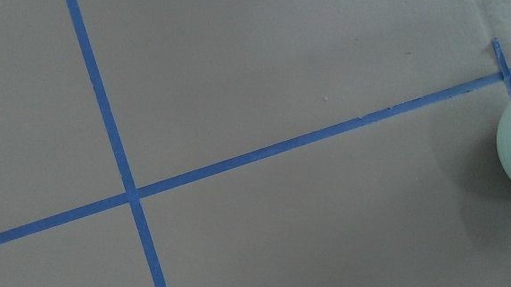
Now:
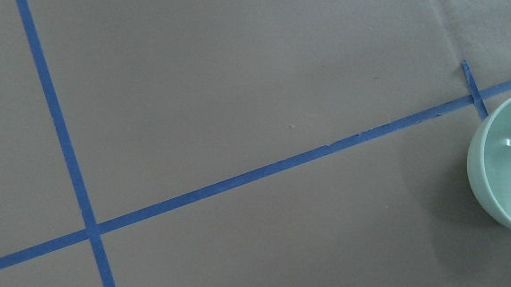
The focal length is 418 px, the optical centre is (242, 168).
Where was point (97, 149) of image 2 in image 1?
[136, 116]
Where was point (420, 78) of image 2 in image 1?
[452, 54]
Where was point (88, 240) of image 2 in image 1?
[128, 204]
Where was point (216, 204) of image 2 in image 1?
[252, 172]
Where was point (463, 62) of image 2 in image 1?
[494, 39]
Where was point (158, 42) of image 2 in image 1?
[196, 13]
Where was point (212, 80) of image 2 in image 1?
[248, 51]
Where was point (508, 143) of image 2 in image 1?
out of view
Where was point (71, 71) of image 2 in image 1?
[111, 39]
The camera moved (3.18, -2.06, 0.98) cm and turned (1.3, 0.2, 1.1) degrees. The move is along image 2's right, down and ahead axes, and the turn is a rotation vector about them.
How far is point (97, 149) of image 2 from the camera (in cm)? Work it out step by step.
Match in image 1: (136, 116)
Lens distortion: small
Without the rotation = (136, 116) rotated by (-1.3, -0.2, -1.1) degrees = (134, 128)
Shift in x = 134 - 97 = 37 px
Pixels from centre = 134 - 242 = -108 px
Depth = (focal length * move right - pixels from centre * move ahead) / shift = (418 * 3.18 - (-108) * 0.98) / 37 = (1329.24 - (-105.84)) / 37 = 1435.08 / 37 = 38.8 cm
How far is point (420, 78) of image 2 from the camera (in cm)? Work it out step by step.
Match in image 1: (452, 54)
Lens distortion: small
Without the rotation = (452, 54) rotated by (-1.3, -0.2, -1.1) degrees = (447, 60)
Shift in x = 447 - 420 = 27 px
Pixels from centre = 447 - 242 = 205 px
Depth = (focal length * move right - pixels from centre * move ahead) / shift = (418 * 3.18 - 205 * 0.98) / 27 = (1329.24 - 200.9) / 27 = 1128.34 / 27 = 41.8 cm
